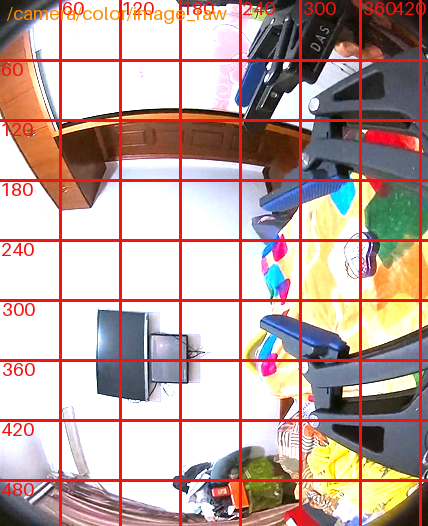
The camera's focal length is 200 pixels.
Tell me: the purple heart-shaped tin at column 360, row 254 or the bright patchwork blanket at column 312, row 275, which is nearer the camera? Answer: purple heart-shaped tin
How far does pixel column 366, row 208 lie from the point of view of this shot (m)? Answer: 0.3
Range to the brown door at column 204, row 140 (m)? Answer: 1.9
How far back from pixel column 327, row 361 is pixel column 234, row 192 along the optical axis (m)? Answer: 2.1
